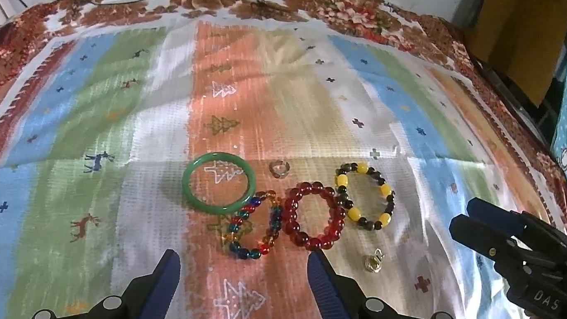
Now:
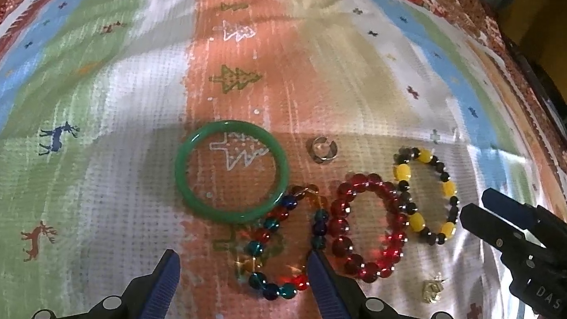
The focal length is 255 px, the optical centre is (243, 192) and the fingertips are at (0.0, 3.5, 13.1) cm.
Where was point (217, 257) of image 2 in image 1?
[209, 234]
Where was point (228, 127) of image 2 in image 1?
[216, 157]
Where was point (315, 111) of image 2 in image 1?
[275, 144]
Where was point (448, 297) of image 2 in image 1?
[391, 269]
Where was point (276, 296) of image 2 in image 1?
[247, 257]
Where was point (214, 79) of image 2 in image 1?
[206, 125]
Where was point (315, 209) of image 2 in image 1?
[274, 205]
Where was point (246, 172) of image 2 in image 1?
[228, 184]
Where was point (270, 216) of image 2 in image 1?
[243, 209]
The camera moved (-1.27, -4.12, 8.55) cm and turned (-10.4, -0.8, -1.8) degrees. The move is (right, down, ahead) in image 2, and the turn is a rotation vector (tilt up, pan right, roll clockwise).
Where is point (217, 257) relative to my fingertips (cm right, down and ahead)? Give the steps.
In image 1: (209, 234)
Lens distortion: small
Corrected for the turn = (209, 234) rotated by (10.4, 0.8, 1.8) degrees = (212, 186)
Shift in y = 186 - 257 = -71 px
Pixels from centre = 186 - 192 = -6 px
Depth = (focal length * move down - pixels from centre * move ahead) / shift = (255 * (-4.12) - (-6) * 8.55) / (-71) = (-1050.6 - (-51.3)) / (-71) = -999.3 / (-71) = 14.1 cm
Right of the camera = (x - centre x) * depth / focal length = (217 - 243) * 14.1 / 255 = -1.4 cm
Down from the camera = (y - centre y) * depth / focal length = (257 - 192) * 14.1 / 255 = 3.6 cm
From the fingertips = (right, down, depth) - fingertips = (-1.4, 3.6, 14.1) - (0.0, 3.5, 13.1) = (-1.4, 0.1, 1.0) cm
Between the fingers? maybe
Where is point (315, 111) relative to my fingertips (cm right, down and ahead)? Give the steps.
In image 1: (275, 144)
Lens distortion: too large to triangulate
Depth by eye ≈ 18.8 cm
Right of the camera ≈ 5.7 cm
Down from the camera ≈ -6.4 cm
From the fingertips = (right, down, depth) - fingertips = (5.7, -6.4, 18.8) - (0.0, 3.5, 13.1) = (5.7, -9.9, 5.7) cm
Between the fingers? no
